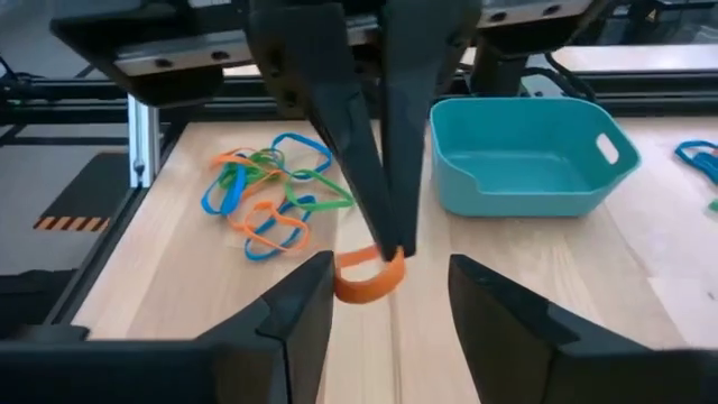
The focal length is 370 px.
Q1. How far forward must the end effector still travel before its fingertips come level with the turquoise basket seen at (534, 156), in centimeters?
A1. around 26.0 centimeters

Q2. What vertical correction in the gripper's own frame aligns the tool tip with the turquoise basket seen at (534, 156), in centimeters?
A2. down by 2.7 centimeters

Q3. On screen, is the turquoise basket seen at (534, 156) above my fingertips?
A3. yes

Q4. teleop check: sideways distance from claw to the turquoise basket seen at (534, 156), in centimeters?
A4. right by 16.2 centimeters

